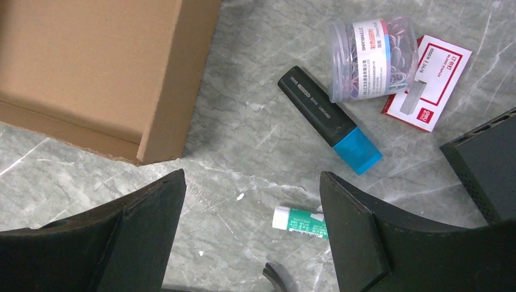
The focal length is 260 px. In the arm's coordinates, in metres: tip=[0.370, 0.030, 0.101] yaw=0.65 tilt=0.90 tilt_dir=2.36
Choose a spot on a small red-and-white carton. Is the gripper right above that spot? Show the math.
Small red-and-white carton: pixel (414, 106)
Where the gripper would land: (273, 167)
Gap right in the picture ≈ 0.114 m
Gap up in the picture ≈ 0.050 m
Picture right, in the arm's axes = (cos(yaw), sin(yaw)) = (cos(0.65), sin(0.65)) = (0.796, 0.605)
Picture up, in the arm's axes = (-sin(yaw), cos(yaw)) = (-0.605, 0.796)
Move = gap right × picture right + gap up × picture up = 0.114 × (0.796, 0.605) + 0.050 × (-0.605, 0.796) = (0.060, 0.109) m
Target = tip + move = (0.370, 0.030) + (0.060, 0.109) = (0.430, 0.139) m
Length of the move = √(0.060² + 0.109²) = 0.124 m
Lined up (within 0.02 m)? 0.124 ≥ 0.02, so no
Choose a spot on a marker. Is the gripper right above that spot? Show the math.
Marker: pixel (330, 121)
Where the gripper would land: (273, 167)
Gap right in the picture ≈ 0.049 m
Gap up in the picture ≈ 0.039 m
Picture right, in the arm's axes = (cos(yaw), sin(yaw)) = (cos(0.65), sin(0.65)) = (0.796, 0.605)
Picture up, in the arm's axes = (-sin(yaw), cos(yaw)) = (-0.605, 0.796)
Move = gap right × picture right + gap up × picture up = 0.049 × (0.796, 0.605) + 0.039 × (-0.605, 0.796) = (0.015, 0.061) m
Target = tip + move = (0.370, 0.030) + (0.015, 0.061) = (0.385, 0.091) m
Length of the move = √(0.015² + 0.061²) = 0.063 m
Lined up (within 0.02 m)? 0.063 ≥ 0.02, so no
